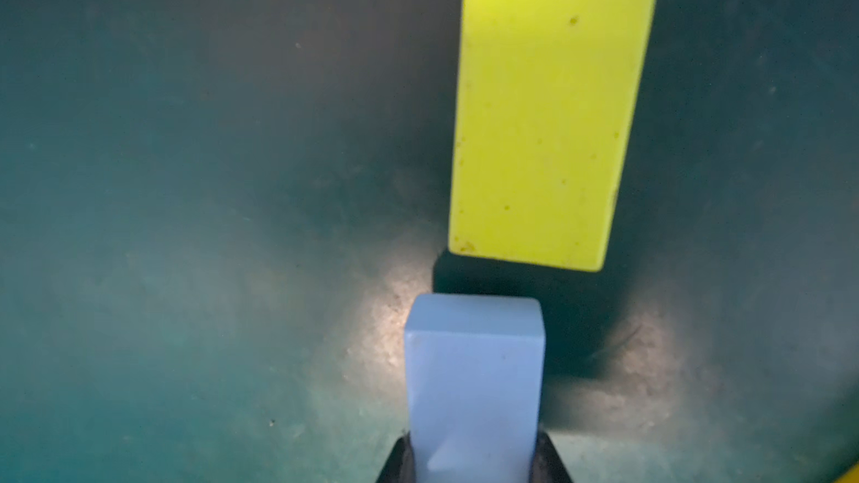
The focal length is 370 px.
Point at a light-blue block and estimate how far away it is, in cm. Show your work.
Pixel: (473, 337)
Opposite edges: (409, 415), (536, 422)
Span in pixels = sqrt((536 - 409)^2 + (422 - 415)^2) = 127 px
Actual span: about 2.8 cm
Depth = focal length * actual span / span in pixels = 370 * 2.8 / 127 = 8.2 cm
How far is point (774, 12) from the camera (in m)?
0.068
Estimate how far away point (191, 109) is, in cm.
8.8
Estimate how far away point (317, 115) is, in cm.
8.4
